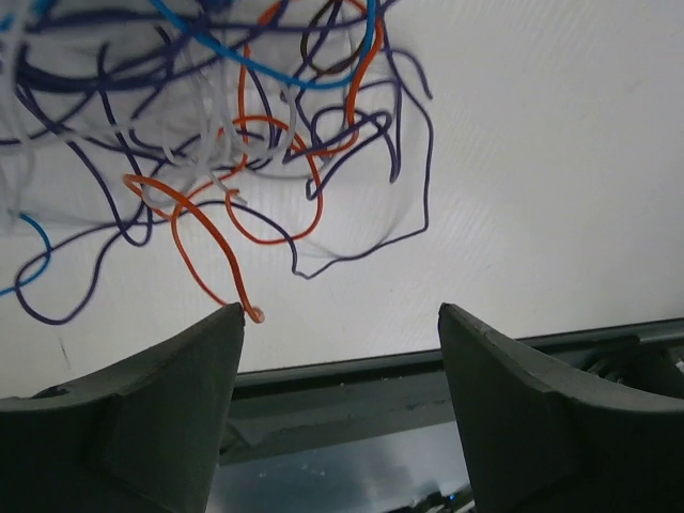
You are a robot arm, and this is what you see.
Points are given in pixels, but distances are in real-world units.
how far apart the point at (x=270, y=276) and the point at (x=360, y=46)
Around 0.124 m.

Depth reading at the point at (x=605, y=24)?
Around 0.170 m.

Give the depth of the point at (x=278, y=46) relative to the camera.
Around 0.142 m.

